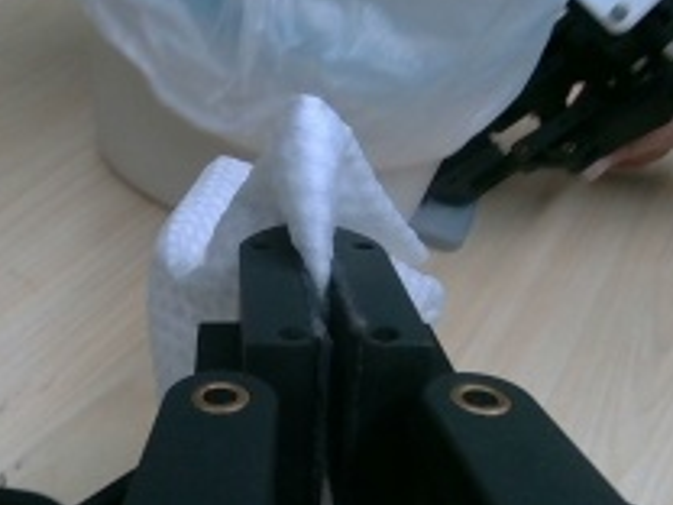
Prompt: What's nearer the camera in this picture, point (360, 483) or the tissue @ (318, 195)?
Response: I'd say point (360, 483).

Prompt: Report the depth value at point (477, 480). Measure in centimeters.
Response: Maybe 6.3 centimeters.

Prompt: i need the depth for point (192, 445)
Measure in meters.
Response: 0.062 meters from the camera.

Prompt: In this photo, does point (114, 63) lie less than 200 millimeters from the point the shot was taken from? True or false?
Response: False

